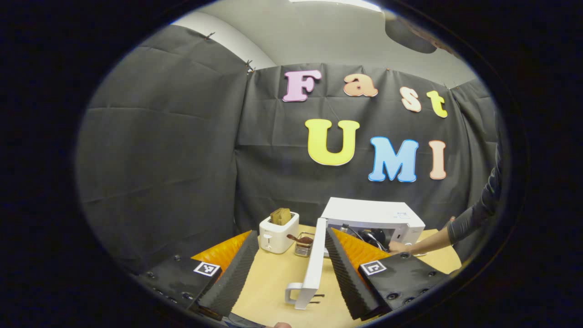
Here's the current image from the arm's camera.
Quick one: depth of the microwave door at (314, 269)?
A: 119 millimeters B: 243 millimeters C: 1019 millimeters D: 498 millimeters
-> B
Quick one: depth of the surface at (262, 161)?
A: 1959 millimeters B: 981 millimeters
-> B
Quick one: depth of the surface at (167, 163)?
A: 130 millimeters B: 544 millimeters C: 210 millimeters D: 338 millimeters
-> B
